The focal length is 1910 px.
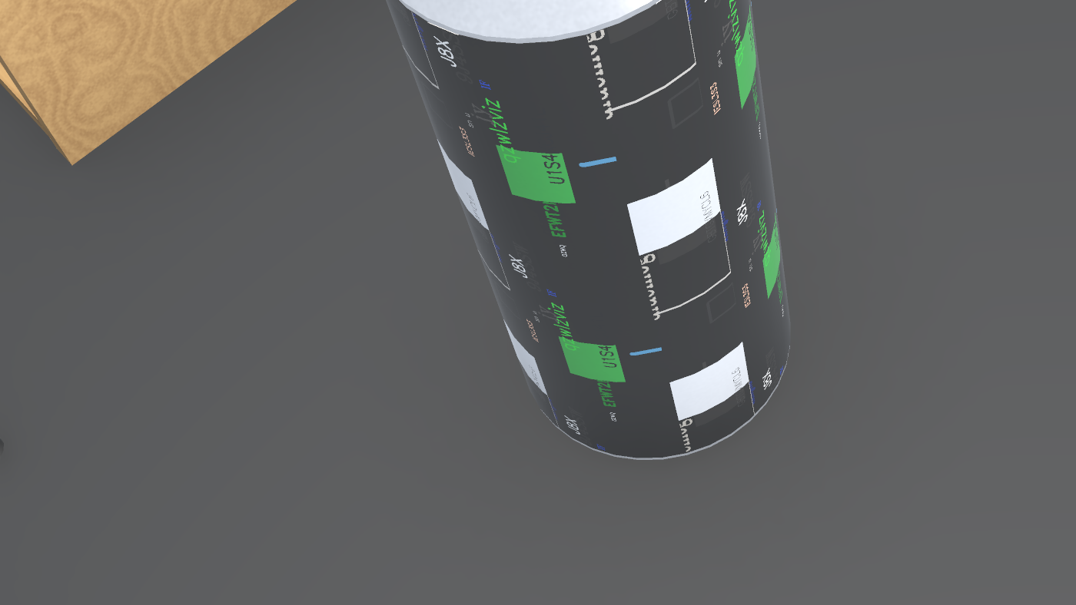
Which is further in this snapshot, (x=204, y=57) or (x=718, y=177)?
(x=204, y=57)

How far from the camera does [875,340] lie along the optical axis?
0.371m

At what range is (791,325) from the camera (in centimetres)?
37.6

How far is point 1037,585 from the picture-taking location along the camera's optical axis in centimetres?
33.9

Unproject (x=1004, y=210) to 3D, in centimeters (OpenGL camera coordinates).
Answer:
(9.3, 1.8, -38.1)

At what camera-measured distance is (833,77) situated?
40.6 cm

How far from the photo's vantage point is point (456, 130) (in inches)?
11.23

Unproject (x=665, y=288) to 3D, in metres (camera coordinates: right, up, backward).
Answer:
(0.021, 0.002, -0.312)

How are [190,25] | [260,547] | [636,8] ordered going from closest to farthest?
[636,8]
[260,547]
[190,25]

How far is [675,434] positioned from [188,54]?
0.505 ft

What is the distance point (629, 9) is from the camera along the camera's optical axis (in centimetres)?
25.5

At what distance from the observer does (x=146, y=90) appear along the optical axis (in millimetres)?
431

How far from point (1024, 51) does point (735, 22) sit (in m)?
0.144

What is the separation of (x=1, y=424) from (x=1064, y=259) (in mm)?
218

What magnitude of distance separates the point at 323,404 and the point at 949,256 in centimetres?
12.9

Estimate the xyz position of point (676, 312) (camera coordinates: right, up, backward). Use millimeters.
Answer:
(23, -2, -318)

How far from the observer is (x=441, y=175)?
41.0cm

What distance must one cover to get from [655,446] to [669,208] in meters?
0.075

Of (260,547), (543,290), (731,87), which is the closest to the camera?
(731,87)

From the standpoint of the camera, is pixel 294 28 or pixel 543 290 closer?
pixel 543 290

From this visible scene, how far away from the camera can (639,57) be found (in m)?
0.263

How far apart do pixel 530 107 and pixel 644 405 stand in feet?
0.292

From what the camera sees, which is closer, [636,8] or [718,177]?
[636,8]
